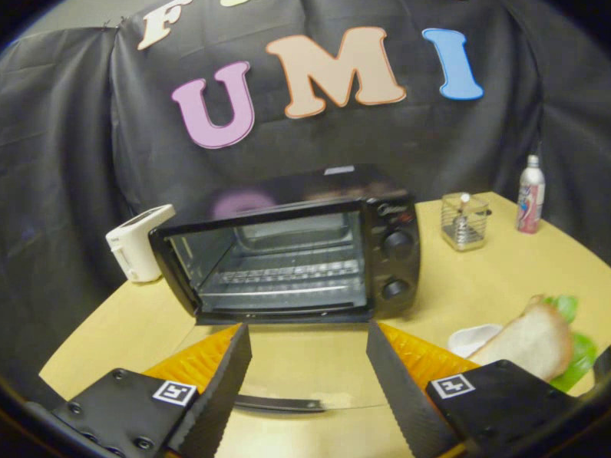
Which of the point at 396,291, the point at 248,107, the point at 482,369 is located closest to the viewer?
the point at 482,369

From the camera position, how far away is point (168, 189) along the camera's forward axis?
0.821 metres

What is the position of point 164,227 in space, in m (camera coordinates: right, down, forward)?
(-0.186, -0.002, 0.295)

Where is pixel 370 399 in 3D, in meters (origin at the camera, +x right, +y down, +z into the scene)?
(0.067, 0.205, 0.198)

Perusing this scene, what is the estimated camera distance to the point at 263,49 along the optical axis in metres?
0.552

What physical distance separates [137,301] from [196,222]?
407 millimetres

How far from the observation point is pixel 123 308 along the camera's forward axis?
0.459 meters

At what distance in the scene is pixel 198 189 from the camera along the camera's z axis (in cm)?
80.9

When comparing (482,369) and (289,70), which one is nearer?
(482,369)

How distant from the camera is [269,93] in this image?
0.625 m

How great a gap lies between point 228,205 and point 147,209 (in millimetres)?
753

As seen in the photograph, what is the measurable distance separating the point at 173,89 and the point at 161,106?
83 mm

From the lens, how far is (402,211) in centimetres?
24.4

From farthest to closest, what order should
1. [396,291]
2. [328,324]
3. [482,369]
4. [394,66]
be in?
[394,66] → [328,324] → [396,291] → [482,369]

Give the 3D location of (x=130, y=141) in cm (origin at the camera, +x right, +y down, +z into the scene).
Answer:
(-68.7, -39.2, 75.1)

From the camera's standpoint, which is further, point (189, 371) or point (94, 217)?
point (94, 217)

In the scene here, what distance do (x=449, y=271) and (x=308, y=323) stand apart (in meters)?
0.274

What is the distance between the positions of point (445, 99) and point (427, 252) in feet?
1.706

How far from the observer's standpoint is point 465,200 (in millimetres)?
353

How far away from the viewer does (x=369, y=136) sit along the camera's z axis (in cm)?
64.8

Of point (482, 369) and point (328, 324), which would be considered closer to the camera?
point (482, 369)

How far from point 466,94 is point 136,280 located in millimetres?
1136

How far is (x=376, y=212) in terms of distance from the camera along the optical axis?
24.8cm
